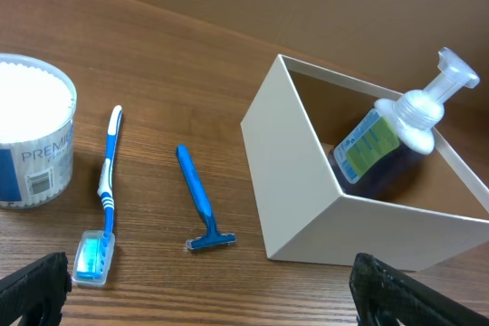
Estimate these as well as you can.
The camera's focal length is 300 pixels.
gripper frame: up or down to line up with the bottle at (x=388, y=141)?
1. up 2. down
2
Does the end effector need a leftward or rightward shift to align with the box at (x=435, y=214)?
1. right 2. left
1
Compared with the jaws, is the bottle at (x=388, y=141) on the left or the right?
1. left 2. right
2
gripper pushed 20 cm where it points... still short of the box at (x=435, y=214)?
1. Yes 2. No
2
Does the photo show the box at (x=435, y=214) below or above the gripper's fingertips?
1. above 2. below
1
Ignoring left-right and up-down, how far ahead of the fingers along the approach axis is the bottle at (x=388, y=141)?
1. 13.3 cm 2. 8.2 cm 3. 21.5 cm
3
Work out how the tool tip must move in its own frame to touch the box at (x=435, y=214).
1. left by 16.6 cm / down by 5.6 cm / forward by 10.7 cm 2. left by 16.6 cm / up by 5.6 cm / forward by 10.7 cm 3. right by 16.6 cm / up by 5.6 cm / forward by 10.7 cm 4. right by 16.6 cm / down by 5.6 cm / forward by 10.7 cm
4
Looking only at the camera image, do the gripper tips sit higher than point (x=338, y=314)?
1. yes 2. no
1
